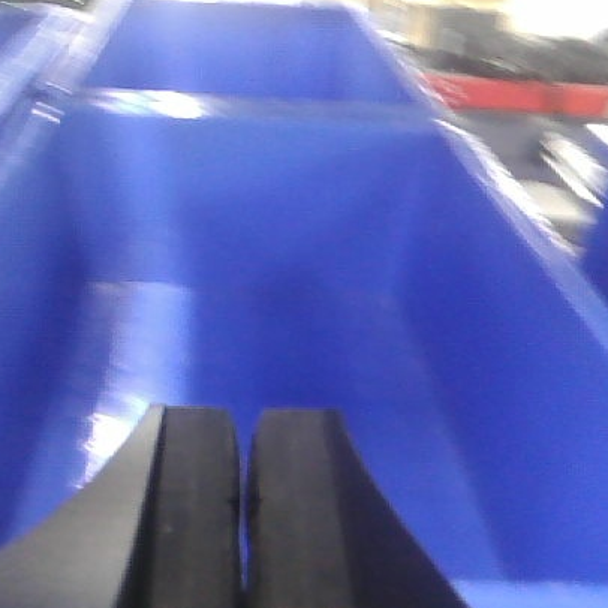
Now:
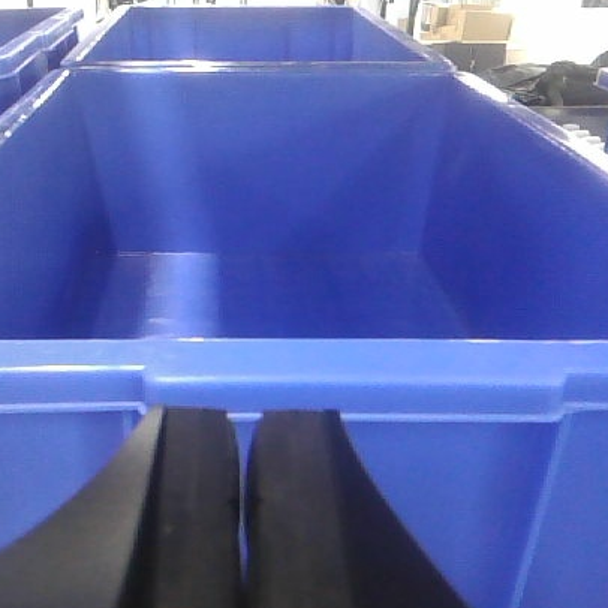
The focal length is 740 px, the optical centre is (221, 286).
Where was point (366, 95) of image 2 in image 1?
[353, 144]
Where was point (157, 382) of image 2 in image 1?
out of view
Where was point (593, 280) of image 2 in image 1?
[559, 417]
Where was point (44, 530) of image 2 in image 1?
on the gripper
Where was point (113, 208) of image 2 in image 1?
[89, 241]
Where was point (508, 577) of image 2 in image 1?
out of view
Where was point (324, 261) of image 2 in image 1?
[301, 304]
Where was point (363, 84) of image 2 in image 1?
[351, 134]
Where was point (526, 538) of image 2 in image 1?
out of view
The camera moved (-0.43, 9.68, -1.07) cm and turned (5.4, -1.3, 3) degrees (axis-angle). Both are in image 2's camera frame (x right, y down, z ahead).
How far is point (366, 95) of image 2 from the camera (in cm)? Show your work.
In image 1: (353, 144)
Lens distortion: small
With the camera's turn undone = (353, 144) rotated by (-5.4, 1.3, -3) degrees = (363, 208)
Shift in y = 208 - 95 = 113 px
Pixels from centre = 208 - 286 = -78 px
Depth = (focal length · move down - pixels from centre · move ahead) / shift = (740 · 9.68 - (-78) · (-1.07)) / 113 = (7163.2 - 83.46) / 113 = 7079.74 / 113 = 62.7 cm
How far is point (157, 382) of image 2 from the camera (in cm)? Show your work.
In image 1: out of view, so can't triangulate
Depth by eye ≈ 21.7 cm
